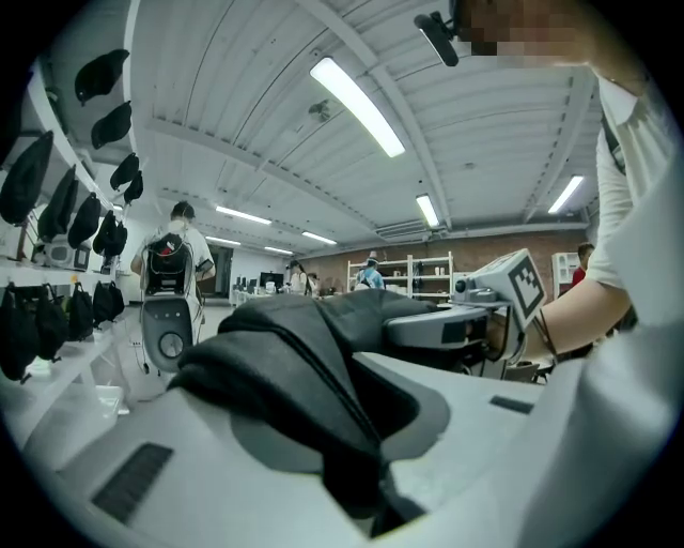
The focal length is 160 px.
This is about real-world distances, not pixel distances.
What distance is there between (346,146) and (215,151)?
68.70 inches

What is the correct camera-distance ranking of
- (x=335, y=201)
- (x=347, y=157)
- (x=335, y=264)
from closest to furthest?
(x=347, y=157) < (x=335, y=201) < (x=335, y=264)

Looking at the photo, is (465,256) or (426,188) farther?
(465,256)

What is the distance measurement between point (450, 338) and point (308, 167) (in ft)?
9.174

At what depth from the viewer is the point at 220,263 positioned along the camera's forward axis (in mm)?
4832

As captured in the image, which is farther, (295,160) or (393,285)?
(393,285)

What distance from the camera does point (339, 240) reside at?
481.4 cm

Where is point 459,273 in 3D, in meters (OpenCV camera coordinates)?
(2.673, 0.005, 3.185)

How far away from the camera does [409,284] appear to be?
3897 mm

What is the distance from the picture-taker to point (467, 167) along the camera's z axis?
5.914ft

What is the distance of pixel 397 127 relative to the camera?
1.440 meters

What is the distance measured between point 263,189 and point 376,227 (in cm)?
300.8

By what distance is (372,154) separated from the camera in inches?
76.27

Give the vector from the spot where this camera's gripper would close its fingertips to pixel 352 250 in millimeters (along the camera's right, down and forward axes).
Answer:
(331, -737, 4786)

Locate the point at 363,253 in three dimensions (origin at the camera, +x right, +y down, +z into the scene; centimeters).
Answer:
(68.1, -60.1, 475.1)

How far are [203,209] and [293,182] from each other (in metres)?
2.464

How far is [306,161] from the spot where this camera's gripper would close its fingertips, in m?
2.700

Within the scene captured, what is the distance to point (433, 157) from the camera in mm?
1799

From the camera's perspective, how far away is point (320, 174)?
243.3 centimetres

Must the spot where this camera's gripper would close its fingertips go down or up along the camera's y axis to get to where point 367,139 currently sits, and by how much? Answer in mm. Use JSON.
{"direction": "up", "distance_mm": 1744}

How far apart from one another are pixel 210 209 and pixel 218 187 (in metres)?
0.813

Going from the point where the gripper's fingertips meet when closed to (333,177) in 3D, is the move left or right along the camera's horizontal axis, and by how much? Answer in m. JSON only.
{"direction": "left", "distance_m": 0.128}

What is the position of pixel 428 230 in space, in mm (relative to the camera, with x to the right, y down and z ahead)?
(2254, -1106, 3818)

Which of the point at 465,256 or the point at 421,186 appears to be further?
the point at 465,256

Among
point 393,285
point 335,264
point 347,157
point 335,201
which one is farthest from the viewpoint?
point 335,264

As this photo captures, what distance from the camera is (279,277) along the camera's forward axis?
195.32 inches

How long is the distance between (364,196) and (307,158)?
1396 millimetres
